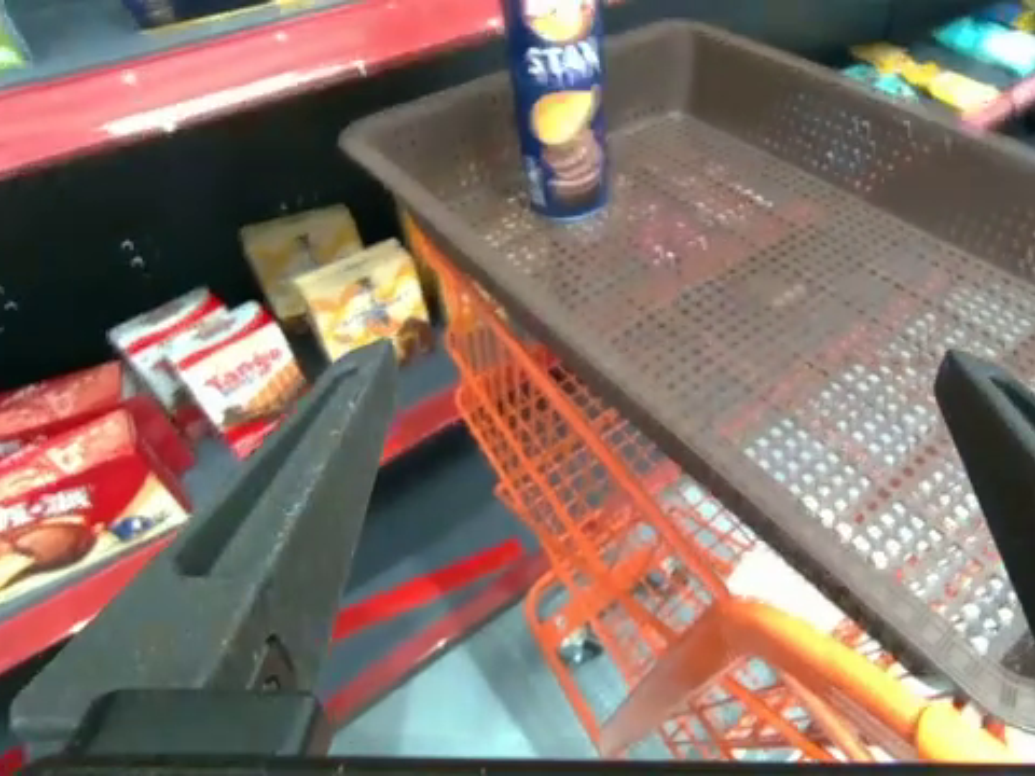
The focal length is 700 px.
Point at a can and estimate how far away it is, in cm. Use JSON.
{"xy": [550, 108], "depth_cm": 48.2}
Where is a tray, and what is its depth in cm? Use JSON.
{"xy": [829, 238], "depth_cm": 52.3}
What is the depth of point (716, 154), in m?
0.60
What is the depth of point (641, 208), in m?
0.55
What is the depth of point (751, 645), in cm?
28.8
